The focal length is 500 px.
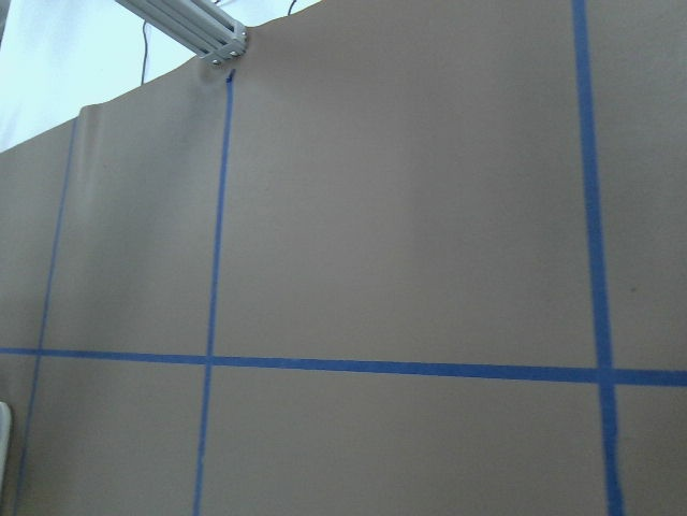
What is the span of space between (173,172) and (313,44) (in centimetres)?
25.3

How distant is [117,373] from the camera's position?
644 mm

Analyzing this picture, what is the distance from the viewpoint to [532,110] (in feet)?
1.29

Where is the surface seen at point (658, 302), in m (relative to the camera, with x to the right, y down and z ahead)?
(0.202, 0.030, 0.320)

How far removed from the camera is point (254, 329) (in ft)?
1.70

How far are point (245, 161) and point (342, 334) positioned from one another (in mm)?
249

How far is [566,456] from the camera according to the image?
0.33 metres

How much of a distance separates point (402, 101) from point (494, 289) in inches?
7.92

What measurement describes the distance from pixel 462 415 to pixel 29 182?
0.90 m

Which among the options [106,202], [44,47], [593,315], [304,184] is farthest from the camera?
[44,47]

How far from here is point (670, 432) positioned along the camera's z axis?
30.2 centimetres

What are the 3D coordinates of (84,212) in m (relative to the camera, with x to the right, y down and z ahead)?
(-0.407, -0.069, 0.776)

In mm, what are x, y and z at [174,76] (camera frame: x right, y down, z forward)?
(-241, -254, 702)

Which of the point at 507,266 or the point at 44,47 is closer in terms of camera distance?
the point at 507,266

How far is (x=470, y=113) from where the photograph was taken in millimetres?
425

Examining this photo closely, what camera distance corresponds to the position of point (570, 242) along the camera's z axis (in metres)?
0.36

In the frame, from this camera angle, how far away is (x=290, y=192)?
52.8 cm

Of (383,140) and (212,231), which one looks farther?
(212,231)

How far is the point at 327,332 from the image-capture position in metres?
0.46

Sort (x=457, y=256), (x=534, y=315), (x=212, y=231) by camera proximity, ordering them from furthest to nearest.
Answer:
(x=212, y=231) → (x=457, y=256) → (x=534, y=315)

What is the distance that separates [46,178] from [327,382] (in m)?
0.71

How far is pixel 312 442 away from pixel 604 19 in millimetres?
421
